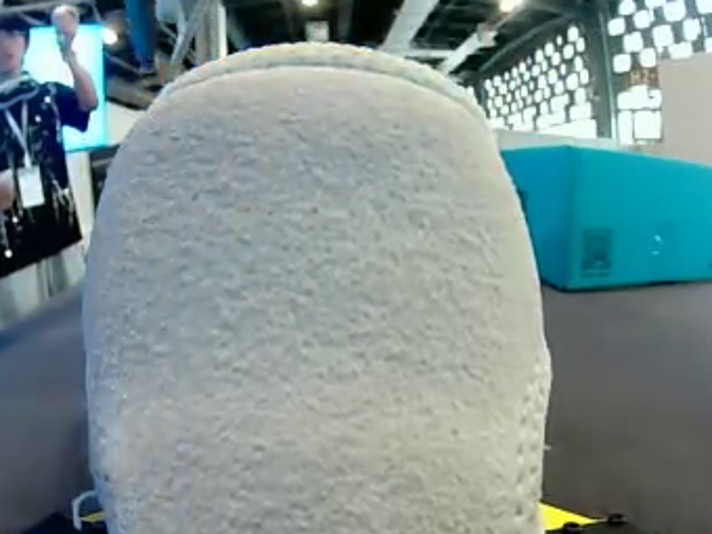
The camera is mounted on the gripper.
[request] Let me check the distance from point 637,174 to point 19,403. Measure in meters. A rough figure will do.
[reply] 0.57
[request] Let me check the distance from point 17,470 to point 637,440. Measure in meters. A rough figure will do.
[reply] 0.30
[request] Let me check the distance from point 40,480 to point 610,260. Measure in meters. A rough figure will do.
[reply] 0.48
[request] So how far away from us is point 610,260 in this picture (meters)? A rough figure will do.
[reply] 0.39
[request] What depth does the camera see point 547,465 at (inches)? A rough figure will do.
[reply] 6
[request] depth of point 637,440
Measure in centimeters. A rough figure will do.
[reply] 16
